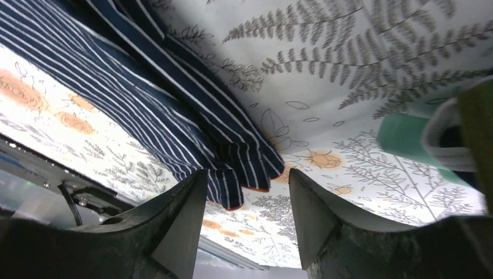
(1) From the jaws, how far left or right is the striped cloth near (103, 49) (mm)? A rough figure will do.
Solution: Close to 53 millimetres left.
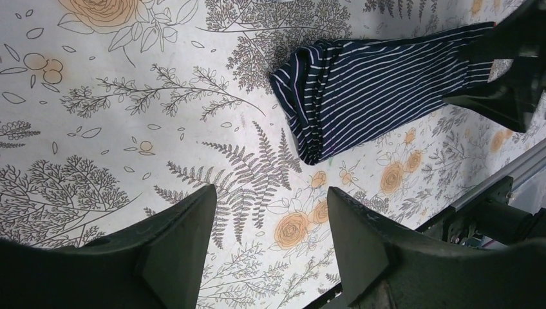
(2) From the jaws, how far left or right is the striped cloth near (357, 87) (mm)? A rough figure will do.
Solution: Close to 74 millimetres right.
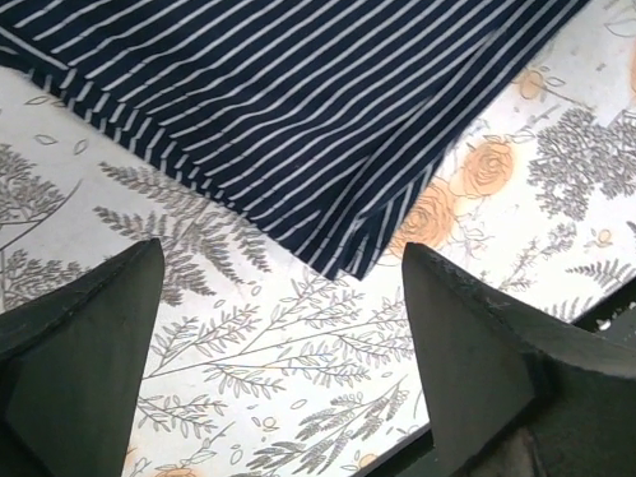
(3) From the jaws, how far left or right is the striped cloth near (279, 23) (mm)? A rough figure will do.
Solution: Close to 1 millimetre left.
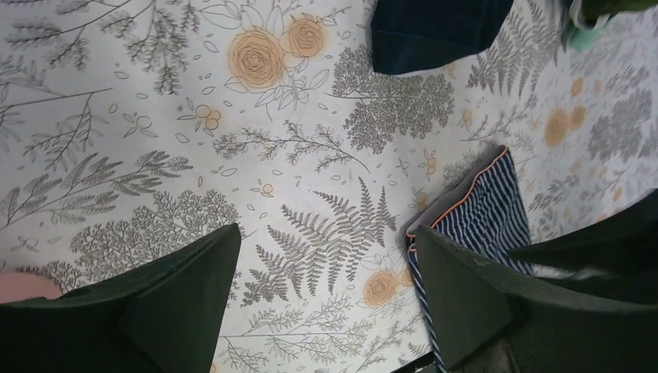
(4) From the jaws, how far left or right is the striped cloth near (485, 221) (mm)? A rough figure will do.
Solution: Close to 172 millimetres right.
